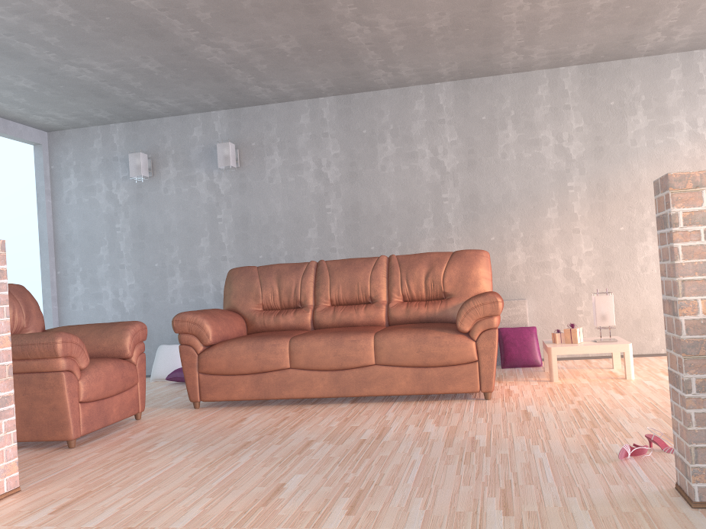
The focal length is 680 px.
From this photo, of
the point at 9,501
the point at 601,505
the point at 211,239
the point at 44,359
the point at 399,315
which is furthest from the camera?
the point at 211,239

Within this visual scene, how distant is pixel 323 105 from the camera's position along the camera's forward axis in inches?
242

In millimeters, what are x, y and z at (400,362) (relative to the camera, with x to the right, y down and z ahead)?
(295, 611, 4216)

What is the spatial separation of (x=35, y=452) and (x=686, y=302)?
3.18 m

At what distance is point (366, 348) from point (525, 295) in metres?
2.06

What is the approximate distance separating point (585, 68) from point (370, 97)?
1835 mm

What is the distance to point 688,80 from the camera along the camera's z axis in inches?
218

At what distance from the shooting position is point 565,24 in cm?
473

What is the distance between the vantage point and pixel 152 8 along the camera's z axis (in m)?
4.00

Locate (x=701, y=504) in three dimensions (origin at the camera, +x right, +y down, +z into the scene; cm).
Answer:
(109, 75, 211)

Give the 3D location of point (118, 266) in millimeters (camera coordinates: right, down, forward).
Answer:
(-2268, 19, 6548)

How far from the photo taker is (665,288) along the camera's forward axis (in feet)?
7.44

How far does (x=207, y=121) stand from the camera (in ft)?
20.9

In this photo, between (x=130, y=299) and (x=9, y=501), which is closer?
(x=9, y=501)

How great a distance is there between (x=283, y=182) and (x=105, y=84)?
5.63 feet

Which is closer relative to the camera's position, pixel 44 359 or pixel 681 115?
pixel 44 359

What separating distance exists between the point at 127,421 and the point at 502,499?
2743 millimetres

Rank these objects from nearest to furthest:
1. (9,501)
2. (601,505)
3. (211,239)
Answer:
(601,505)
(9,501)
(211,239)

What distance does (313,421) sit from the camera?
152 inches

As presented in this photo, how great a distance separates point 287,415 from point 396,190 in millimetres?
2594

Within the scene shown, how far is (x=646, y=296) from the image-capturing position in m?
5.58

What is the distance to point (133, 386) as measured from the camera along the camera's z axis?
4179 millimetres

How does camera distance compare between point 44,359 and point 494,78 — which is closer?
point 44,359
